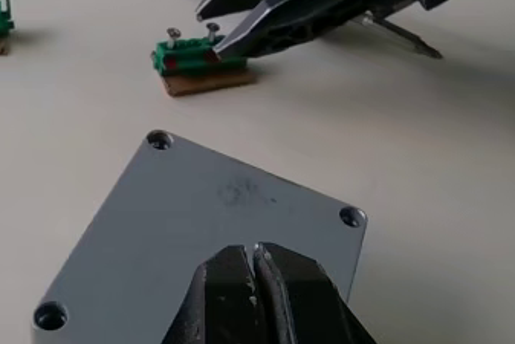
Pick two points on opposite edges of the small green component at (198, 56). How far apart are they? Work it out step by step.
Physical size ≈ 1.7 cm
Edge pixels: (197, 38), (200, 75)
Size in the image = √((200 - 197)² + (75 - 38)²) = 37 px
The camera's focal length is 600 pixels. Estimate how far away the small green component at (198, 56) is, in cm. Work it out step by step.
Depth = focal length × physical size / size in the image = 600 × 1.7 / 37 = 27.6 cm
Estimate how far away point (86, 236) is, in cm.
16.0
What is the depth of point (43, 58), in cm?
28.0
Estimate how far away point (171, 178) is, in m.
0.178
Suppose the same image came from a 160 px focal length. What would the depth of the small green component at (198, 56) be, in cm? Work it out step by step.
Depth = focal length × physical size / size in the image = 160 × 1.7 / 37 = 7.4 cm
